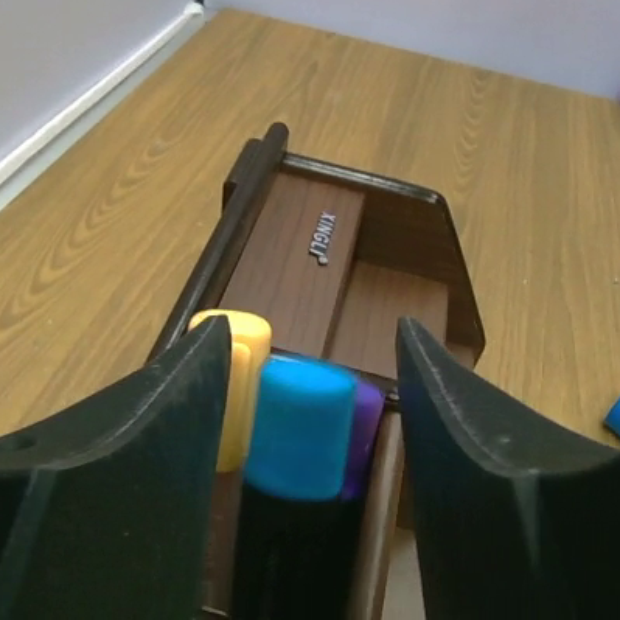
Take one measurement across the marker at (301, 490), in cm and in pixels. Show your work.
Actual size: about 2.6 cm
Opposite edges: (243, 486), (339, 494)
Size in the image = sqrt((339 - 243)^2 + (494 - 486)^2) = 96 px
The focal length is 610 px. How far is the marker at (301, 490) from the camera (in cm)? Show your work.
Distance from the camera = focal length * actual size / size in the image = 610 * 2.6 / 96 = 16.5 cm
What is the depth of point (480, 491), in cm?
6.1
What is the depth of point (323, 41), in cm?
64.8
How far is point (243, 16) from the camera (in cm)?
66.9
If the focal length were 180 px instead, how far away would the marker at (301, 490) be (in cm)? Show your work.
Distance from the camera = focal length * actual size / size in the image = 180 * 2.6 / 96 = 4.9 cm
